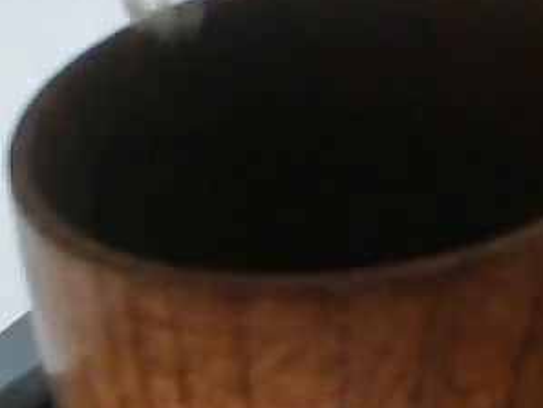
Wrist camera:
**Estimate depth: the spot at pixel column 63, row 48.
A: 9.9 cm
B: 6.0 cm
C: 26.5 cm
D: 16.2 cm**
C: 26.5 cm

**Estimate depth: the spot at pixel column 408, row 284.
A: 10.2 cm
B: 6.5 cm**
B: 6.5 cm

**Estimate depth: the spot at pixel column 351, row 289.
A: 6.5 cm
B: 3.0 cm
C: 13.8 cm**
A: 6.5 cm

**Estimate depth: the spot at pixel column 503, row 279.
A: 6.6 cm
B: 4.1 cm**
A: 6.6 cm

